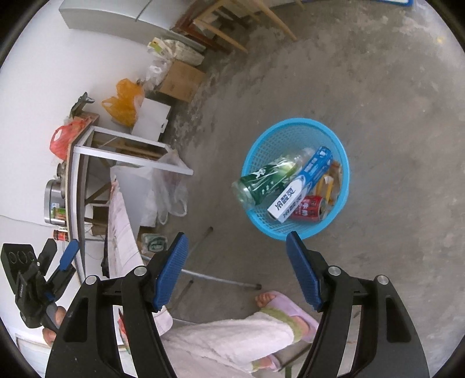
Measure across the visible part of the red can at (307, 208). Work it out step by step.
Physical span ≈ 5.8 cm
Edges: (306, 221), (310, 195)
Span in the image = √((310 - 306)² + (221 - 195)²) = 26 px
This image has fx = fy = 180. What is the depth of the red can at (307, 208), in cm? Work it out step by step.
Distance = focal length × physical span / span in the image = 180 × 5.8 / 26 = 40.2 cm
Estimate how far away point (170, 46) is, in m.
1.03
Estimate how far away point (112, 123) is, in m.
1.49
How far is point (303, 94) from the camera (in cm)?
55.7
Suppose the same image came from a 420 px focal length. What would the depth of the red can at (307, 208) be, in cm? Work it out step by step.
Distance = focal length × physical span / span in the image = 420 × 5.8 / 26 = 93.7 cm
